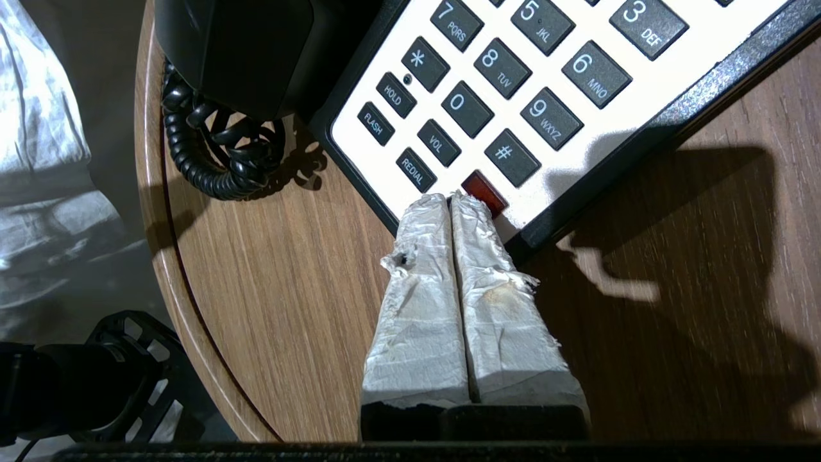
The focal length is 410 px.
Q1. Along whichever side is longest, how long is the grey keypad @ (500, 66)? Use millimeters. No need to be exact. Leave out the unit.
A1. 14

